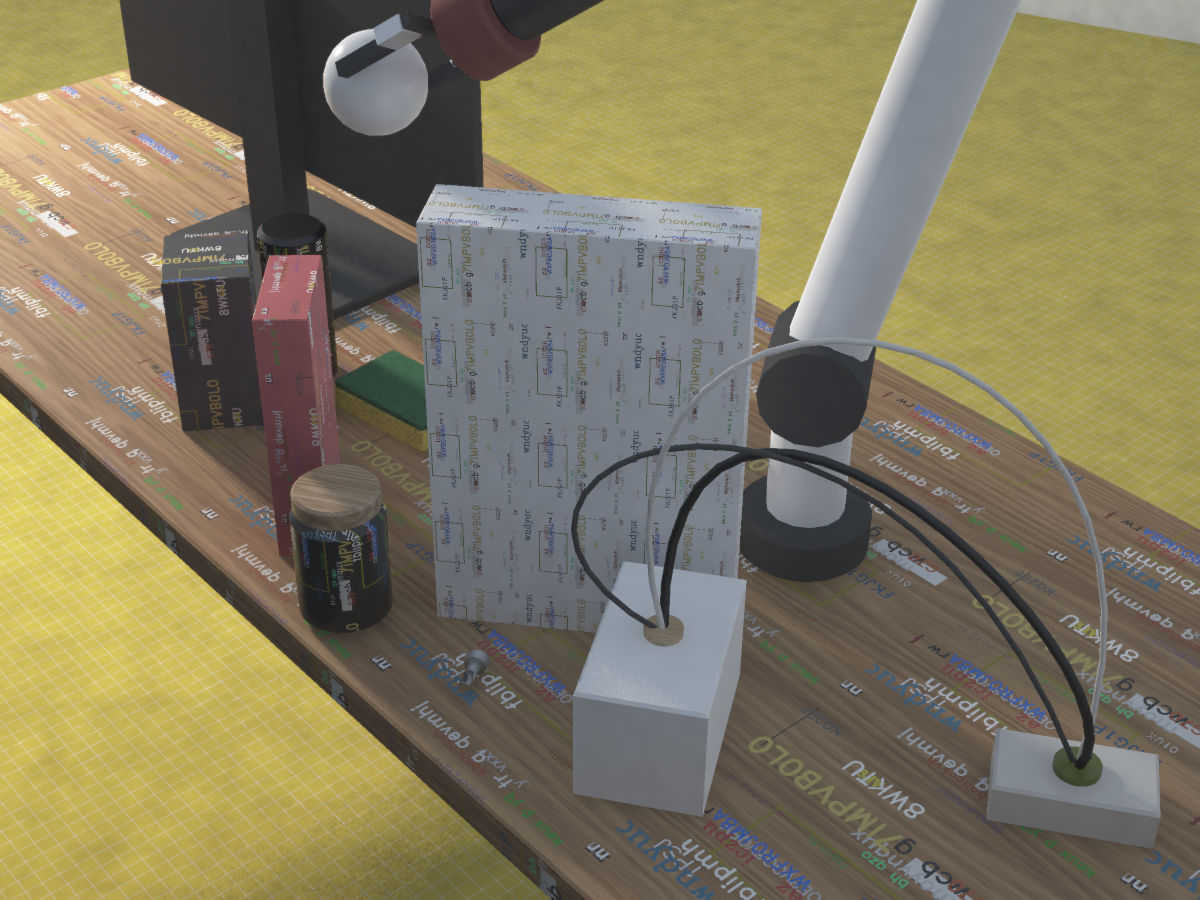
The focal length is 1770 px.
The z-distance from the camera to the box at (x=212, y=328) is 1.327 m.
The direct distance between the bolt at (x=473, y=668) and the ball at (x=376, y=88) works out to 0.370 m.
The monitor at (x=295, y=127) sits 1.507 m from the camera.
